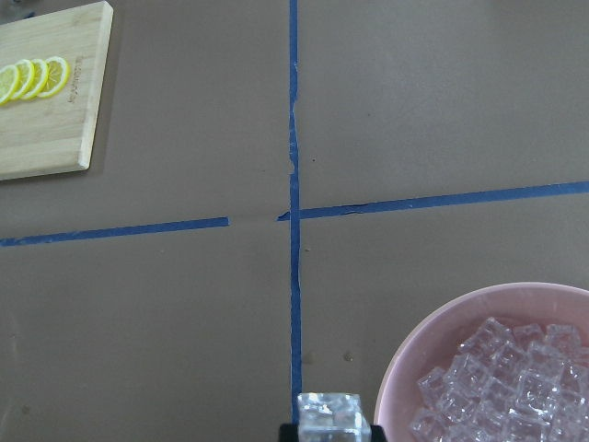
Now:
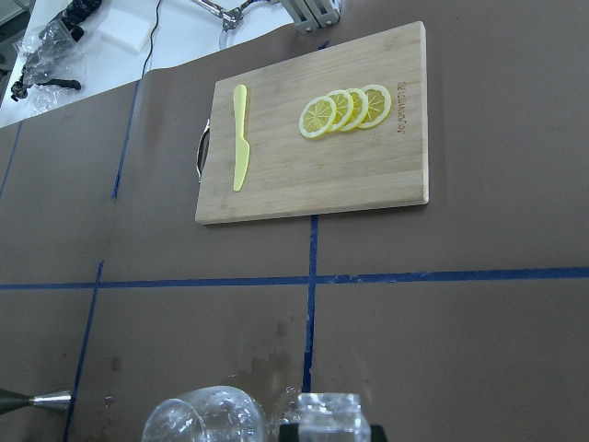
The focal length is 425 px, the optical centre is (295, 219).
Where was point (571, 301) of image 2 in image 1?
[176, 250]
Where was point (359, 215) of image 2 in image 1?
[32, 180]
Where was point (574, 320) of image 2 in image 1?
[175, 266]
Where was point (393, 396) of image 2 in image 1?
[33, 346]
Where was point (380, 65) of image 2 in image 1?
[66, 39]
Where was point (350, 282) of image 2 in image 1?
[14, 244]
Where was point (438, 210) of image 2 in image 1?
[97, 175]
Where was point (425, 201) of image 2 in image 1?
[83, 166]
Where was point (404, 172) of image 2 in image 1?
[67, 139]
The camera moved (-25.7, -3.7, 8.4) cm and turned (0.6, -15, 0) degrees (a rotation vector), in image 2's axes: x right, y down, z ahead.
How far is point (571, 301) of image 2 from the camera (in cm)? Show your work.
Same point in image 1: (176, 250)
Lens distortion: small
With the camera's turn undone = (176, 250) rotated by (-0.6, 15, 0) degrees = (290, 253)
Parallax in x = 290 - 571 = -281 px
Pixels from centre = 290 - 295 = -5 px
Depth = (focal length * move right - pixels from centre * move ahead) / parallax = (425 * (-25.7) - (-5) * 8.4) / (-281) = (-10922.5 - (-42)) / (-281) = -10880.5 / (-281) = 38.7 cm
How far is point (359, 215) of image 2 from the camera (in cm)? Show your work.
Same point in image 1: (32, 180)
Lens distortion: small
With the camera's turn undone = (32, 180) rotated by (-0.6, 15, 0) degrees = (167, 189)
Parallax in x = 167 - 359 = -192 px
Pixels from centre = 167 - 295 = -128 px
Depth = (focal length * move right - pixels from centre * move ahead) / parallax = (425 * (-25.7) - (-128) * 8.4) / (-192) = (-10922.5 - (-1075.2)) / (-192) = -9847.3 / (-192) = 51.3 cm
